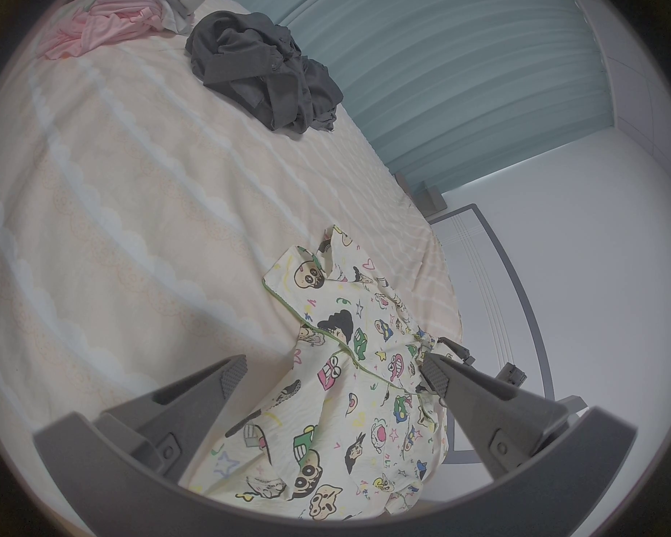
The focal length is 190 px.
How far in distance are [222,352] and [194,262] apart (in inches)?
2.95

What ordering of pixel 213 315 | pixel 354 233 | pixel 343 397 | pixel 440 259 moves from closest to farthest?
pixel 213 315 → pixel 343 397 → pixel 354 233 → pixel 440 259

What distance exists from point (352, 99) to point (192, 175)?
1.32 m

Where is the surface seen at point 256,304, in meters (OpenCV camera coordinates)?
(-0.072, 0.033, 0.162)

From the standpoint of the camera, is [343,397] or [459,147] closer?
[343,397]

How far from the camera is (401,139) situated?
114.9cm

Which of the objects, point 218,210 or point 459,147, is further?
point 459,147

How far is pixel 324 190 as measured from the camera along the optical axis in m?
0.33

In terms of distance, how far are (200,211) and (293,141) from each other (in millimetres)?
258

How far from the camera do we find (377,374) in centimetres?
25.6

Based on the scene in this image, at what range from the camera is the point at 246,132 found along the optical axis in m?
0.21

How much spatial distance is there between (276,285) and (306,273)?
4.9cm

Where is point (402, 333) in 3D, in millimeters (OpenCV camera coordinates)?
(144, 139, 377)

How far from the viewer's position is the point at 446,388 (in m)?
0.07

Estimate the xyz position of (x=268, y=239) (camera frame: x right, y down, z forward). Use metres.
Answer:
(-0.074, -0.032, 0.200)

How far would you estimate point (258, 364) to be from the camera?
5.71 inches

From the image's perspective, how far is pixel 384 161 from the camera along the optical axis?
1.32m

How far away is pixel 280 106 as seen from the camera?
22.5 cm

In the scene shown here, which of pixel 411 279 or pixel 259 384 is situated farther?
pixel 411 279

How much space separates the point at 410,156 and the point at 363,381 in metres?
1.56

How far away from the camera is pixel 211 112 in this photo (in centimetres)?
17.0

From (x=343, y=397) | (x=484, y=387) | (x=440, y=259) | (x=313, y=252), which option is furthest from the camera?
(x=440, y=259)

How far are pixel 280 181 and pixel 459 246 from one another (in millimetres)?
1181
